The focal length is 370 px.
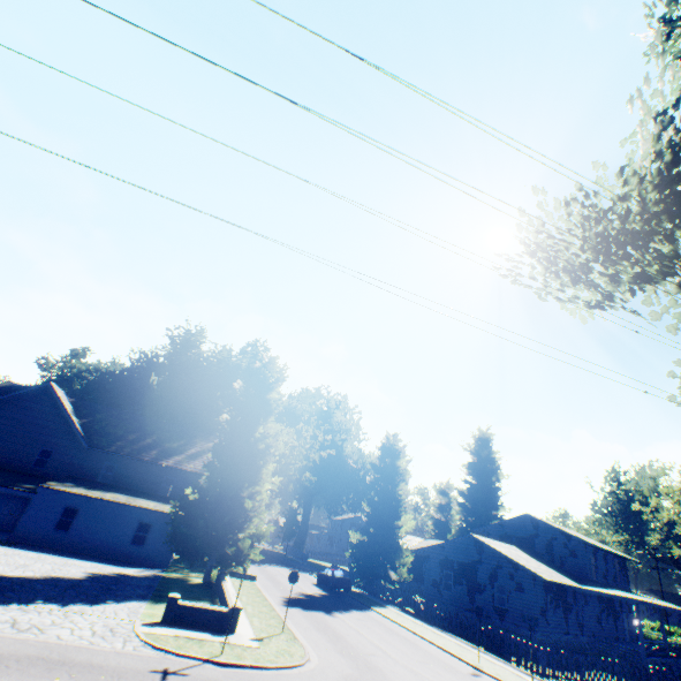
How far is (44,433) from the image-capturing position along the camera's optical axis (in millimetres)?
32288

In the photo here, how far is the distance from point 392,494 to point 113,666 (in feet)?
103

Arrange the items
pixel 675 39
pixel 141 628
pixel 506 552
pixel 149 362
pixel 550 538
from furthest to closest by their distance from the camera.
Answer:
pixel 149 362 → pixel 550 538 → pixel 506 552 → pixel 141 628 → pixel 675 39

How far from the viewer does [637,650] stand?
2870 cm

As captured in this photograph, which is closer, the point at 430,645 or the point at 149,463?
the point at 430,645

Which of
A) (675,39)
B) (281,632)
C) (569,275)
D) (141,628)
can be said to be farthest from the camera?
(281,632)

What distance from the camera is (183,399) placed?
151 ft

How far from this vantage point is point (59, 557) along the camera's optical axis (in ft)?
76.6

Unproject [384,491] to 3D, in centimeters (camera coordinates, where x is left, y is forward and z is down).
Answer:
(-472, 3958, 1599)

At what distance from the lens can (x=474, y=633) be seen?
76.3ft

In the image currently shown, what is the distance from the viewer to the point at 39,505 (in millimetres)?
26538

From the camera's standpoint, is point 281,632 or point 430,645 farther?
point 430,645

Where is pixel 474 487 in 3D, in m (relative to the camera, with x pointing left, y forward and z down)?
(-21.41, 58.99, 23.45)

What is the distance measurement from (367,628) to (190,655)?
1325 cm

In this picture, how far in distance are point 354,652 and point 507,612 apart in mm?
18493

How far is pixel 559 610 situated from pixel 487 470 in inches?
1300

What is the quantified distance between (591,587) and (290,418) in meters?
54.5

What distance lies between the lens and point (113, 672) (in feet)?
32.9

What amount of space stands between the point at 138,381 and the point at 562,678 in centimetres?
5158

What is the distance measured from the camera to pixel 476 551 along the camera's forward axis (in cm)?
3207

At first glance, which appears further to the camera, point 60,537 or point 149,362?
point 149,362

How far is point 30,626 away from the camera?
38.7 feet

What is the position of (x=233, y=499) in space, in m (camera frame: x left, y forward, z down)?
(7.13, 25.24, 10.61)
